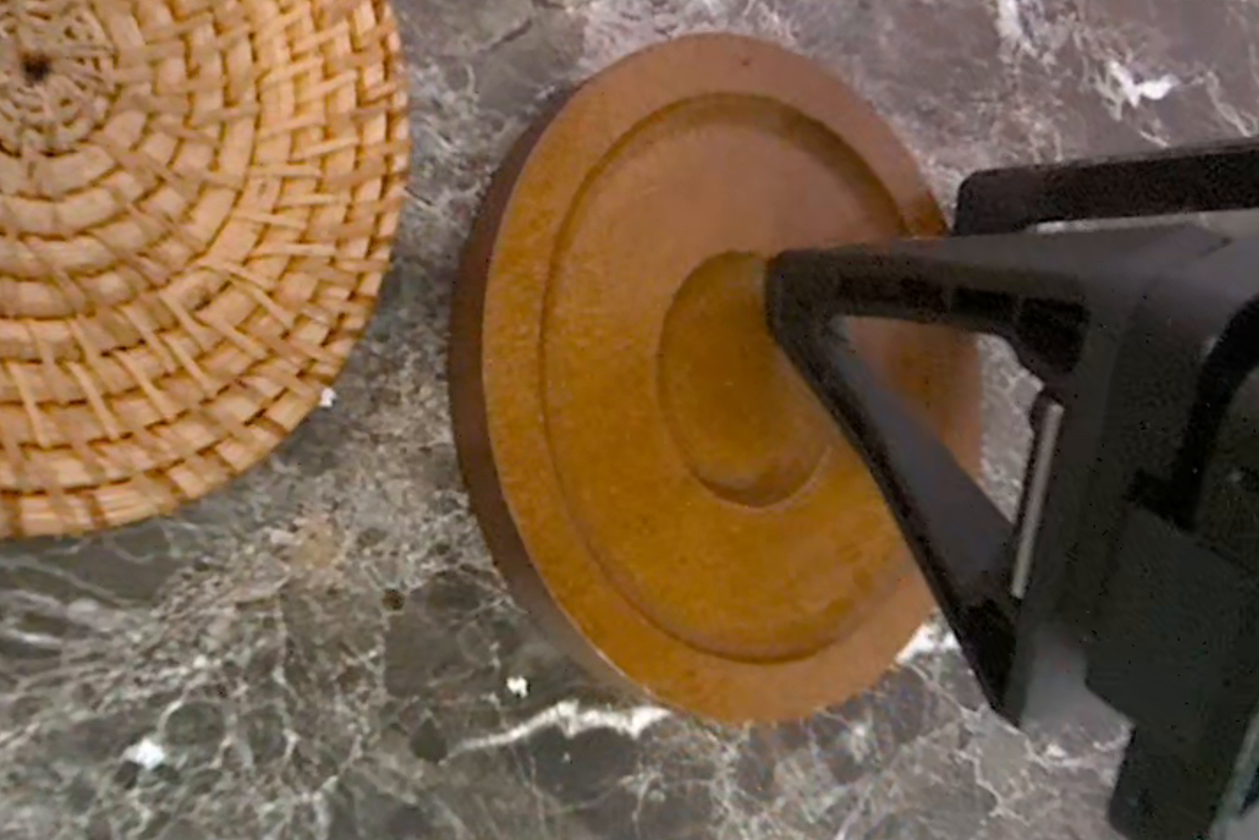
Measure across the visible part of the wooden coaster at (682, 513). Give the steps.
True size ≈ 10.4 cm
Edge pixels: (681, 708), (706, 36)
Size in pixels = √((706 - 681)² + (708 - 36)²) = 672 px
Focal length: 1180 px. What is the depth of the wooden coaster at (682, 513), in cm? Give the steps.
Distance = focal length × true size / size in pixels = 1180 × 10.4 / 672 = 18.3 cm
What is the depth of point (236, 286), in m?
0.162
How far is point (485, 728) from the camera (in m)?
0.184
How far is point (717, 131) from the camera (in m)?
0.202
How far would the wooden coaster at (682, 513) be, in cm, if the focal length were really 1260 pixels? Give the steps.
Distance = focal length × true size / size in pixels = 1260 × 10.4 / 672 = 19.5 cm
